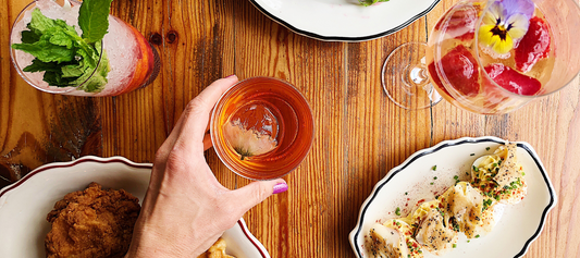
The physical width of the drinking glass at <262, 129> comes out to eight centimetres.
